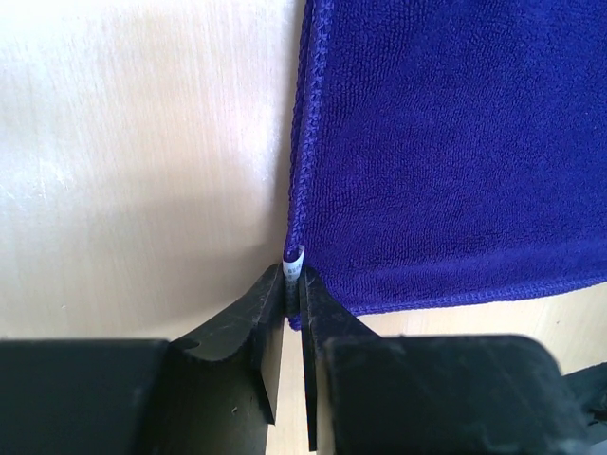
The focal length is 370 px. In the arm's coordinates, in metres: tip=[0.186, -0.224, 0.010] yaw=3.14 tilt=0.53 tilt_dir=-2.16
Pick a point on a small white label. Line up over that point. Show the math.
Small white label: pixel (293, 269)
Where the gripper would land: (291, 273)
Gap right in the picture ≈ -0.002 m
Gap up in the picture ≈ 0.008 m
Picture right, in the arm's axes = (cos(yaw), sin(yaw)) = (cos(3.14), sin(3.14)) = (-1.000, 0.002)
Picture up, in the arm's axes = (-sin(yaw), cos(yaw)) = (-0.002, -1.000)
Move = gap right × picture right + gap up × picture up = -0.002 × (-1.000, 0.002) + 0.008 × (-0.002, -1.000) = (0.002, -0.008) m
Target = tip + move = (0.186, -0.224) + (0.002, -0.008) = (0.188, -0.232) m
Length of the move = √(0.002² + (-0.008)²) = 0.008 m
Lined up already (within 0.02 m)? 0.008 < 0.02, so yes
